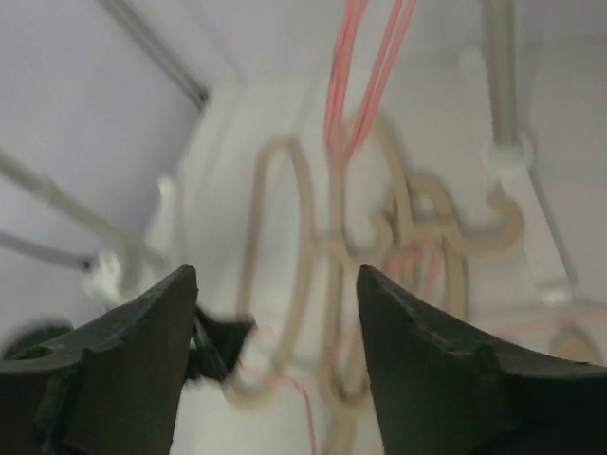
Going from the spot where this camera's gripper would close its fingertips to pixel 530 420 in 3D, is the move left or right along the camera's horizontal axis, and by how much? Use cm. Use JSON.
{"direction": "right", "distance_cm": 3.9}

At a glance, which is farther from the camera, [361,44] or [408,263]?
[361,44]

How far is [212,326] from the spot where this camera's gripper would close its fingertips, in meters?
0.273

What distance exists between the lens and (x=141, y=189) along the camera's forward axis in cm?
82.1

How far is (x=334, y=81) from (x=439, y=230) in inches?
14.02

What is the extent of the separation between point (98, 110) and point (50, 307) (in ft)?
1.184

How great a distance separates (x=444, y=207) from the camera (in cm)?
51.0

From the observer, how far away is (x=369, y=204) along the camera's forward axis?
22.45 inches

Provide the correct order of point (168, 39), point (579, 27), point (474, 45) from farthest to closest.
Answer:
point (168, 39) → point (474, 45) → point (579, 27)

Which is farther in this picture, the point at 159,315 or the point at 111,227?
the point at 111,227

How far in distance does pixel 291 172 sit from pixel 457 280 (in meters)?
0.312

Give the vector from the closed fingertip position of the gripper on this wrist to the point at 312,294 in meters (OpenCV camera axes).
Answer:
(0.021, 0.072, 0.395)

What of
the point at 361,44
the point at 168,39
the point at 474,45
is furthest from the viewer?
the point at 168,39

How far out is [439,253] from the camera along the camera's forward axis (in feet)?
1.617

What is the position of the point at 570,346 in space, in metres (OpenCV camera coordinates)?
(0.253, 0.113, 0.400)

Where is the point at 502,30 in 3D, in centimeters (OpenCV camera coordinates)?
(16.7, -16.6, 35.1)

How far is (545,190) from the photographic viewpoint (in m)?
0.481

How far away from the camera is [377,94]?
25.78 inches

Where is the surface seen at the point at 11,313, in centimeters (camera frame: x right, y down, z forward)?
(-47.2, 13.9, 63.0)

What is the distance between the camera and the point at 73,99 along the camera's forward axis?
681mm

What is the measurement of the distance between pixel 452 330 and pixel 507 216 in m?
0.429

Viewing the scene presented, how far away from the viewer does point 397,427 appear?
0.098 metres

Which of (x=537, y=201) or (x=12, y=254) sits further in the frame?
(x=12, y=254)

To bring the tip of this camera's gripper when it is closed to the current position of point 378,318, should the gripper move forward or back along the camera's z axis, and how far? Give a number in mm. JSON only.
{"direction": "back", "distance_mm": 34}

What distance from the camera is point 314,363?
1.639 feet

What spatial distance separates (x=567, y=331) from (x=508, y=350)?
0.404 m

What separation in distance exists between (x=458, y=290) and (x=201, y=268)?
383 millimetres
